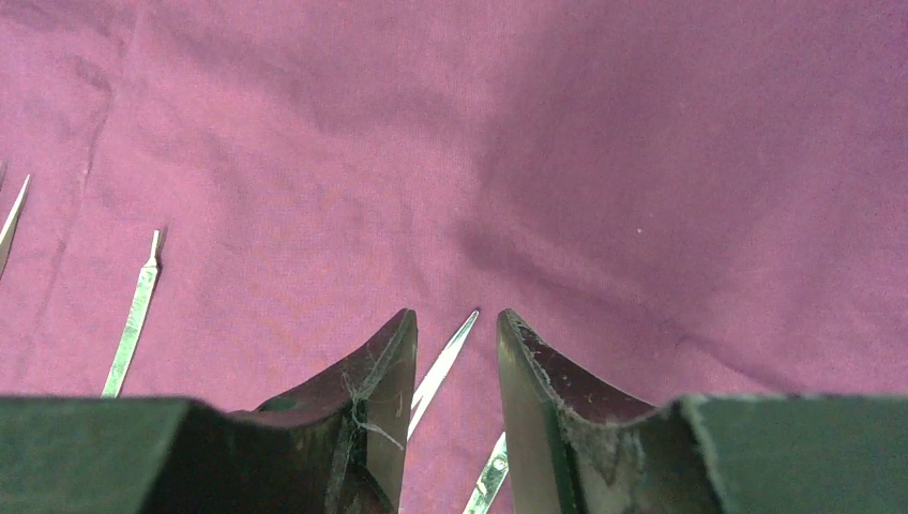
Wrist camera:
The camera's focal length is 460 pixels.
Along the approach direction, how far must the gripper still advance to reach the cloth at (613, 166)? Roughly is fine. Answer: 3 inches
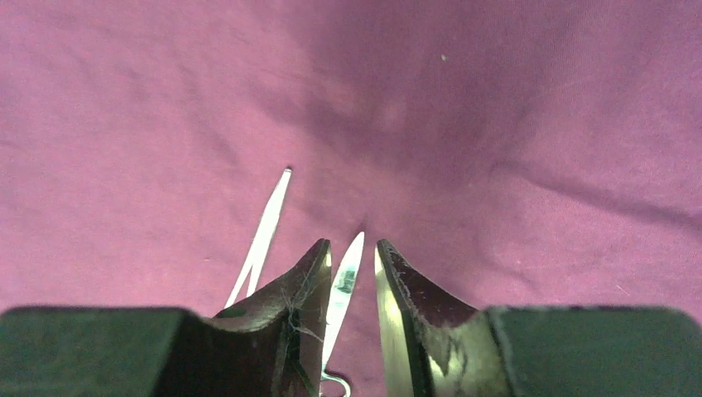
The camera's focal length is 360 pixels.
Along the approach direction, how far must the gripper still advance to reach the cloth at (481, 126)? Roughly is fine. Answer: 2 inches
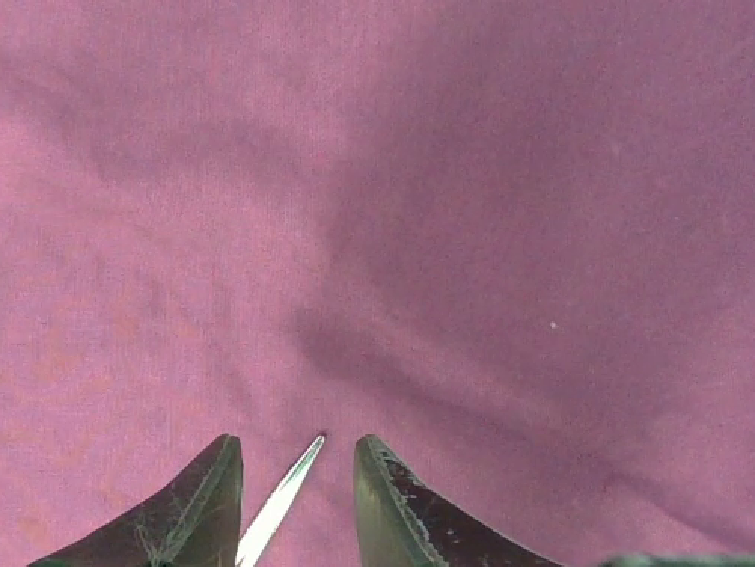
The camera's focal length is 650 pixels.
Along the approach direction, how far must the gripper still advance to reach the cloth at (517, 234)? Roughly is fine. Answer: 3 inches
